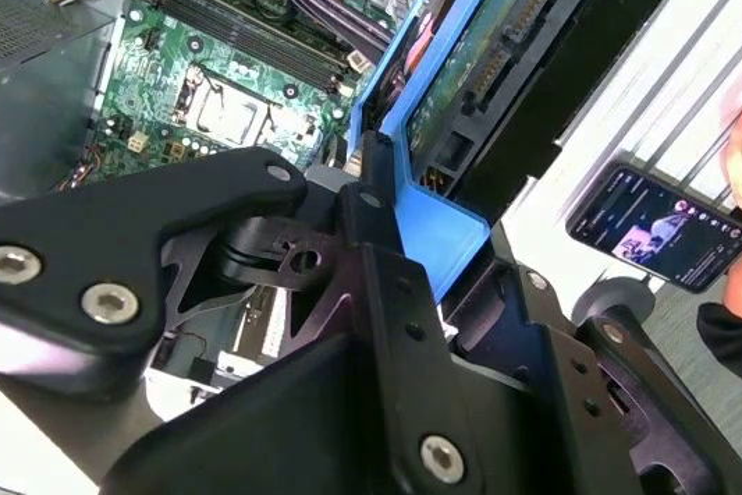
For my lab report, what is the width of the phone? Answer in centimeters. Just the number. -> 7.9
